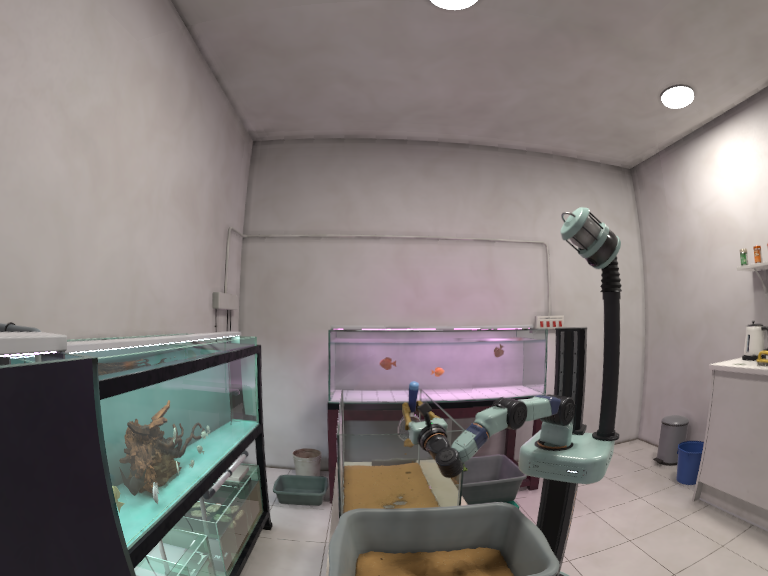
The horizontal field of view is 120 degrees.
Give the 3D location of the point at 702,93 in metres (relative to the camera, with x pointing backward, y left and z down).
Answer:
(-1.570, -2.189, -1.337)

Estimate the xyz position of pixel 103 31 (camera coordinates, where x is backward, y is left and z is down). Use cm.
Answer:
(-81.1, 102.1, -93.4)

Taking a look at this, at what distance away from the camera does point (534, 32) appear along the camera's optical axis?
1.490m

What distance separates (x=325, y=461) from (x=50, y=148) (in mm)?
2661

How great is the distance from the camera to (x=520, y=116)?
2.381 metres

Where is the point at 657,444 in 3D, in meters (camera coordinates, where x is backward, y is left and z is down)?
(-2.465, -2.498, 1.430)

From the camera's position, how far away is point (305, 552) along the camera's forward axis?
149.3cm

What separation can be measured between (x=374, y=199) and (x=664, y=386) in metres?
3.036

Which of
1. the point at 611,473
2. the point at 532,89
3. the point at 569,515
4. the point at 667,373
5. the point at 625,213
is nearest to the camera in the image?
the point at 569,515

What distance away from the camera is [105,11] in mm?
777

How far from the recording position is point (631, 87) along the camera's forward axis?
1.767 m

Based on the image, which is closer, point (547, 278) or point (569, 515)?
point (569, 515)

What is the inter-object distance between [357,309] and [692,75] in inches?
115.51

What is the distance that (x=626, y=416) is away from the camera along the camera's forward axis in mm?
2771

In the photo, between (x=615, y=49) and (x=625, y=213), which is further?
(x=625, y=213)

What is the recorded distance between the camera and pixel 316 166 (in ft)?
9.239

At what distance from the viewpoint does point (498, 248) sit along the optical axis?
9.297ft

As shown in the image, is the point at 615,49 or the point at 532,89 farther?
the point at 532,89

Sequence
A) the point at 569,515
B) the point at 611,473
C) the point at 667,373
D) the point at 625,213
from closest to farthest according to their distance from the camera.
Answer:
1. the point at 569,515
2. the point at 611,473
3. the point at 667,373
4. the point at 625,213

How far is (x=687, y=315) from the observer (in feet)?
7.530

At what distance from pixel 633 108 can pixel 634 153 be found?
2.744 ft

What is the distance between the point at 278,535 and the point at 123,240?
1674 mm

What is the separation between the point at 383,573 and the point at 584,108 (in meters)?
2.841
